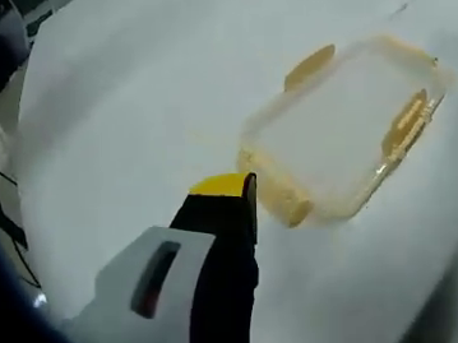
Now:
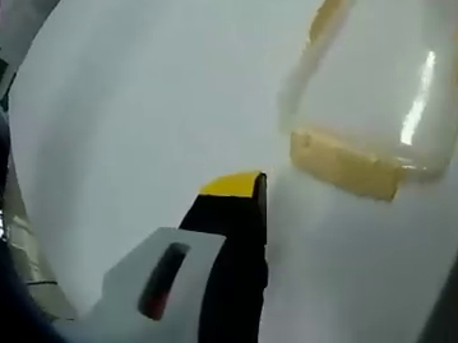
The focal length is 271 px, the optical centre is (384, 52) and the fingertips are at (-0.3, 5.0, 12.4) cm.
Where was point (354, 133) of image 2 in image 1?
[292, 165]
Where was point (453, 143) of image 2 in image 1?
[368, 197]
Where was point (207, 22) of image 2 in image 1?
[225, 48]
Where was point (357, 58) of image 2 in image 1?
[320, 112]
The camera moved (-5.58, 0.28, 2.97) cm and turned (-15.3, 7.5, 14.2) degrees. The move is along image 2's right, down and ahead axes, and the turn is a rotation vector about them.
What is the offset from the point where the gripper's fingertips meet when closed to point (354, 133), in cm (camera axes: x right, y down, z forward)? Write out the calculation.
Same point in image 1: (292, 165)
Lens distortion: too large to triangulate
Depth by eye ≈ 15.5 cm
Right of the camera ≈ -1.8 cm
Down from the camera ≈ 4.8 cm
Offset = (right, down, depth) - fingertips = (-1.8, 4.8, 15.5) - (-0.3, 5.0, 12.4) = (-1.5, -0.2, 3.1) cm
If I closed now, would that point be between the fingertips? no
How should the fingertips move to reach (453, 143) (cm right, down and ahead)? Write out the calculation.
Same point in image 1: (368, 197)
Lens distortion: large, but it has little effect on this depth
Corrected for the turn = (368, 197) rotated by (15.3, -7.5, -14.2) degrees = (360, 119)
Disparity in x = 360 - 453 = -93 px
Pixels from centre = 360 - 384 = -24 px
Depth = (focal length · move right - pixels from centre · move ahead) / disparity = (271 · (-5.58) - (-24) · 2.97) / (-93) = (-1512.18 - (-71.28)) / (-93) = -1440.9 / (-93) = 15.5 cm
Right of the camera ≈ 4.2 cm
Down from the camera ≈ 5.5 cm
Offset = (right, down, depth) - fingertips = (4.2, 5.5, 15.5) - (-0.3, 5.0, 12.4) = (4.5, 0.5, 3.1) cm
If I closed now, would that point be between the fingertips? no
